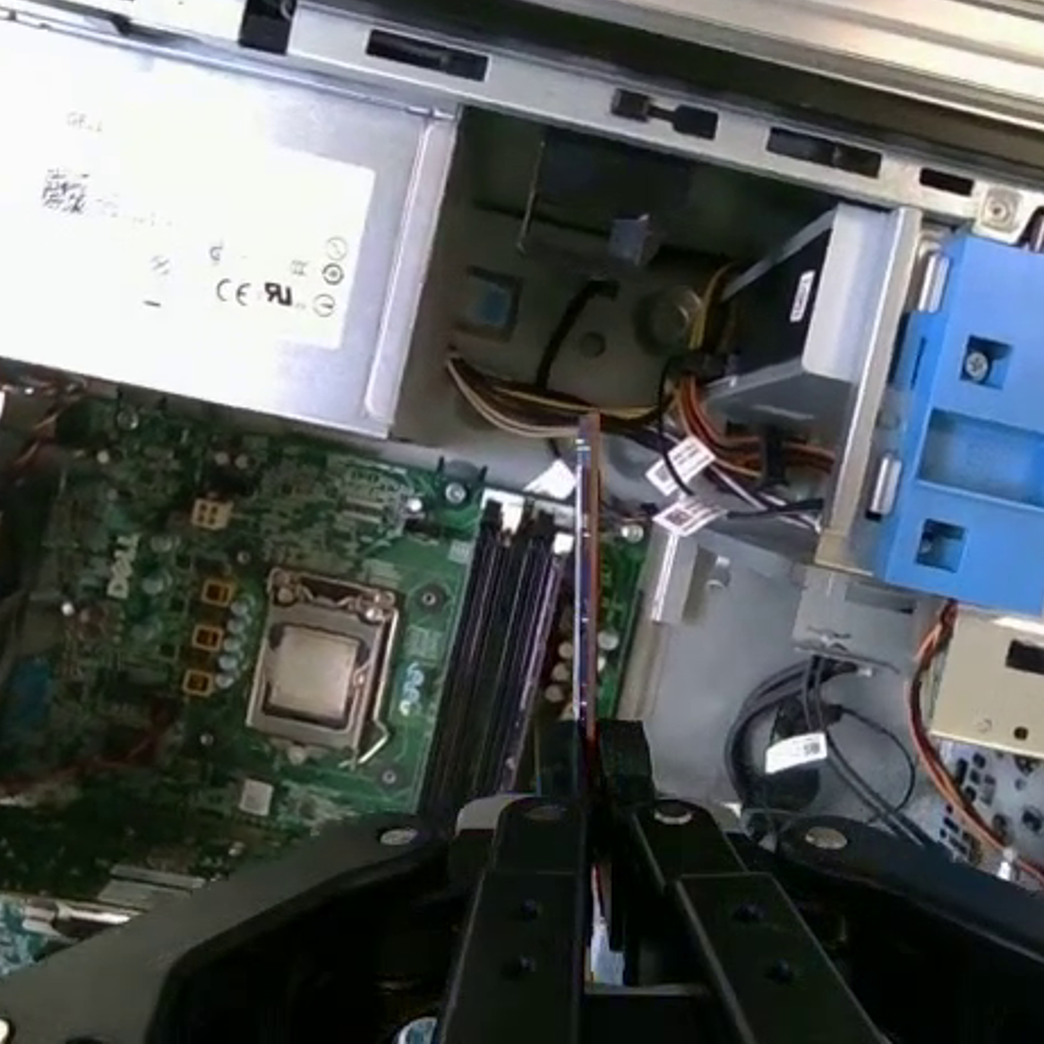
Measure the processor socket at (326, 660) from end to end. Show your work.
Physical size ≈ 6.6 cm
Edge pixels: (314, 743), (339, 580)
Size in the image = √((339 − 314)² + (743 − 580)²) = 165 px
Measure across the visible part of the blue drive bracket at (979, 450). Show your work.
Physical size ≈ 8.1 cm
Edge pixels: (943, 595), (1029, 252)
Size in the image = √((1029 − 943)² + (595 − 252)²) = 354 px
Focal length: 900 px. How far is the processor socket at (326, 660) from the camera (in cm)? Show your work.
Depth = focal length × physical size / size in the image = 900 × 6.6 / 165 = 36.0 cm
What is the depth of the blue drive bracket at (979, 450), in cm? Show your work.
Depth = focal length × physical size / size in the image = 900 × 8.1 / 354 = 20.6 cm
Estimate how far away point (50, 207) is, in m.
0.21
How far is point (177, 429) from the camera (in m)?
0.35
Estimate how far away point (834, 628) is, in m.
0.32
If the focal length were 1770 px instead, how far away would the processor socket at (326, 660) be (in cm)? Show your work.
Depth = focal length × physical size / size in the image = 1770 × 6.6 / 165 = 70.8 cm
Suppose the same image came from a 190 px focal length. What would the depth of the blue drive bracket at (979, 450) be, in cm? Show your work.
Depth = focal length × physical size / size in the image = 190 × 8.1 / 354 = 4.3 cm
